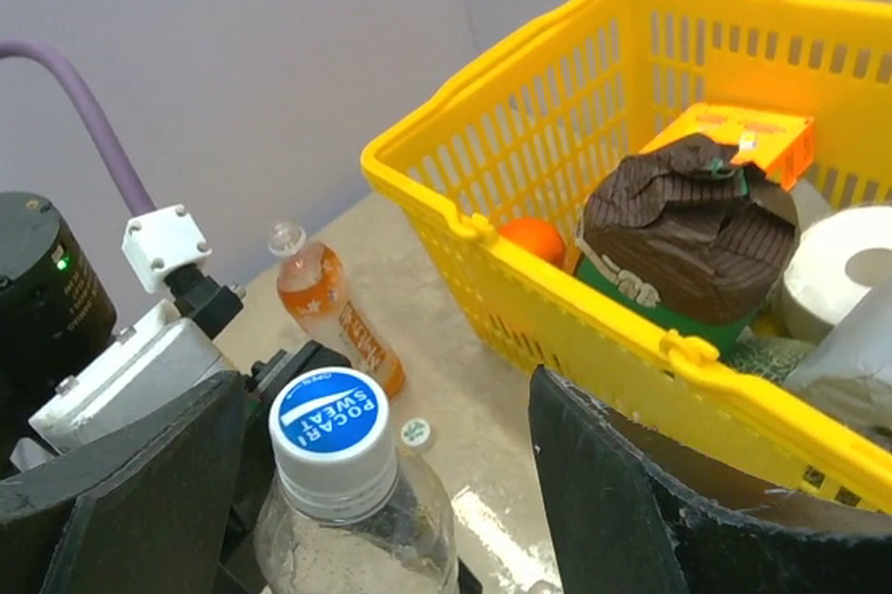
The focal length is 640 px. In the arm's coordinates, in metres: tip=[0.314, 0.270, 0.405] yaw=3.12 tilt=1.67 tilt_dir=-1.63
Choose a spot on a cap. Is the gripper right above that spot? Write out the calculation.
Cap: pixel (332, 437)
Going straight down, the gripper lands at: (431, 470)
Gap right in the image ≈ -0.014 m
Gap up in the image ≈ -0.009 m (as if seen from straight overhead; perspective puts the point's pixel above the landing spot)
Image right, in the arm's axes = (cos(yaw), sin(yaw)) = (cos(3.12), sin(3.12)) = (-1.000, 0.022)
Image up, in the arm's axes = (-sin(yaw), cos(yaw)) = (-0.022, -1.000)
Move = gap right × image right + gap up × image up = -0.014 × (-1.000, 0.022) + (-0.009) × (-0.022, -1.000) = (0.014, 0.009) m
New position = tip + move = (0.314, 0.270) + (0.014, 0.009) = (0.328, 0.279) m
Distance to move = √(0.014² + 0.009²) = 0.017 m
Lined up (within 0.02 m)? 0.017 < 0.02, so yes
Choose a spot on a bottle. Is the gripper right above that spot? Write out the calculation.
Bottle: pixel (353, 528)
Going straight down, the gripper lands at: (431, 470)
Gap right in the image ≈ -0.019 m
Gap up in the image ≈ -0.018 m
Image right, in the arm's axes = (cos(yaw), sin(yaw)) = (cos(3.12), sin(3.12)) = (-1.000, 0.022)
Image up, in the arm's axes = (-sin(yaw), cos(yaw)) = (-0.022, -1.000)
Move = gap right × image right + gap up × image up = -0.019 × (-1.000, 0.022) + (-0.018) × (-0.022, -1.000) = (0.019, 0.018) m
New position = tip + move = (0.314, 0.270) + (0.019, 0.018) = (0.333, 0.288) m
Distance to move = √(0.019² + 0.018²) = 0.026 m
Lined up (within 0.02 m)? 0.026 ≥ 0.02, so no
